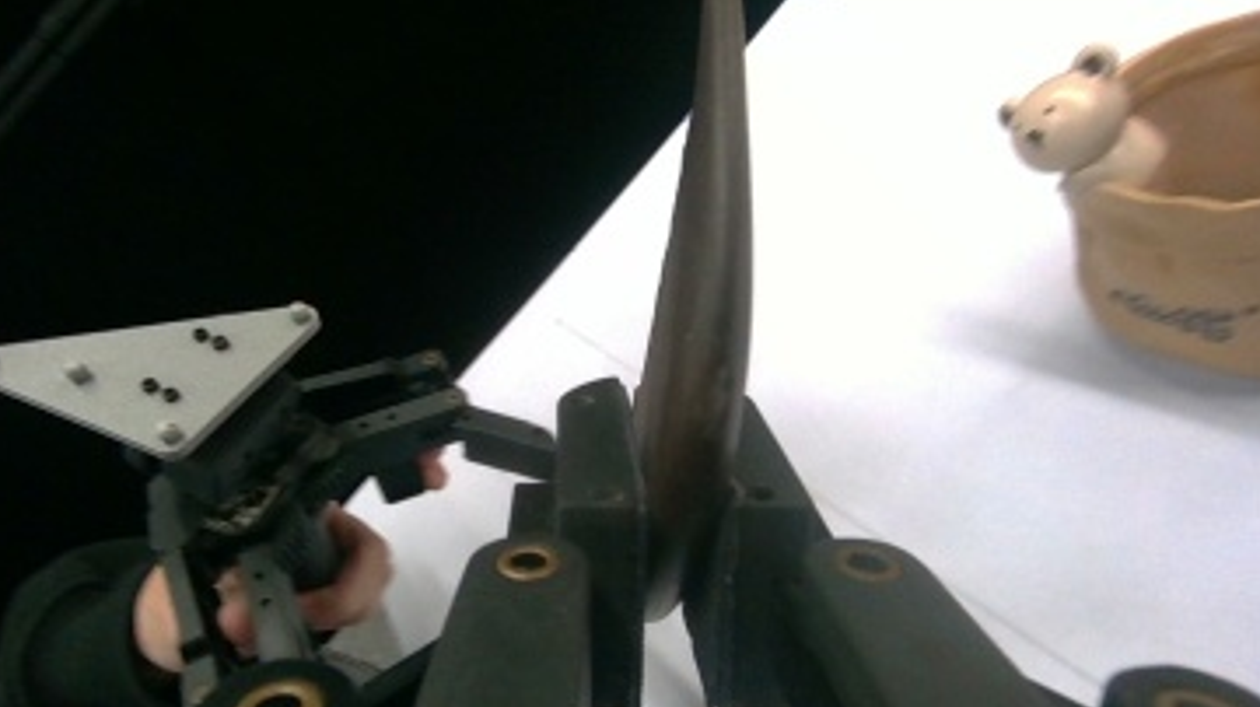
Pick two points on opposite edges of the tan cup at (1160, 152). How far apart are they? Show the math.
Real span ~ 9.0 cm
Opposite edges: (1160, 43), (1160, 355)
Apparent span = 355 - 43 = 312 px
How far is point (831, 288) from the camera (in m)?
0.360
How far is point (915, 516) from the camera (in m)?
0.270
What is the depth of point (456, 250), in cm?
115.9
